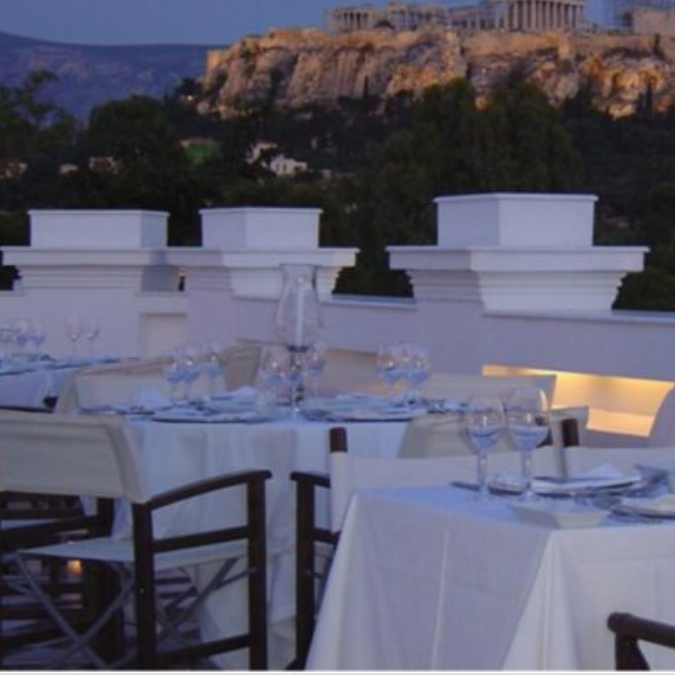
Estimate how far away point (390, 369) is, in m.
5.406
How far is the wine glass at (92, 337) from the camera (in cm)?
730.9
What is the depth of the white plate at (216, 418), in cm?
497.7
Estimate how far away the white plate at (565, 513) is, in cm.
286.9
